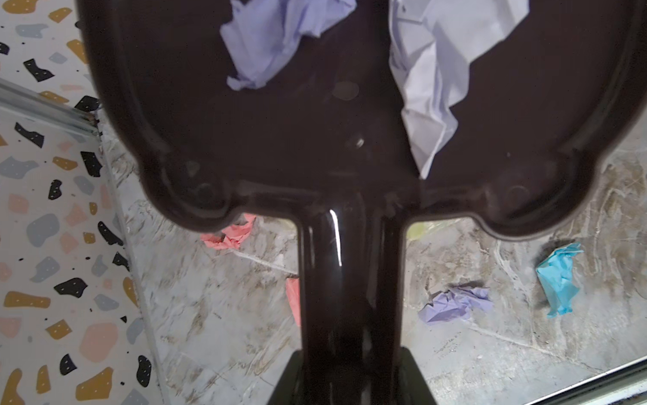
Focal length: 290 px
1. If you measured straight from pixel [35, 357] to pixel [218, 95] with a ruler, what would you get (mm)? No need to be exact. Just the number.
548
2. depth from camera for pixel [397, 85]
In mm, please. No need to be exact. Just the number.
83
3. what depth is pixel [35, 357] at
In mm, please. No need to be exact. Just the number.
431
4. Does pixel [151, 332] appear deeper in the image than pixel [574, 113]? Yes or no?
Yes.
